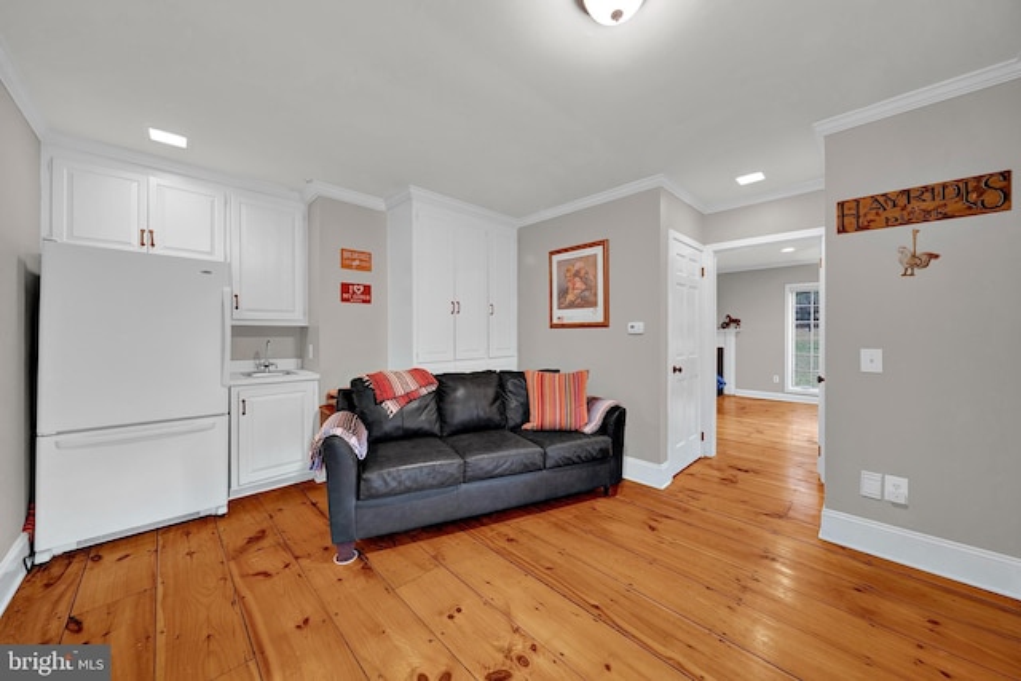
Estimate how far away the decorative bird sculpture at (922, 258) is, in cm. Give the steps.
Edges: (901, 276), (931, 251)
Actual size ≈ 21.1 cm
Size in the image = √((931 - 901)² + (276 - 251)²) = 39 px
Focal length ≈ 380 px
Depth = focal length · actual size / size in the image = 380 · 21.1 / 39 = 205.6 cm
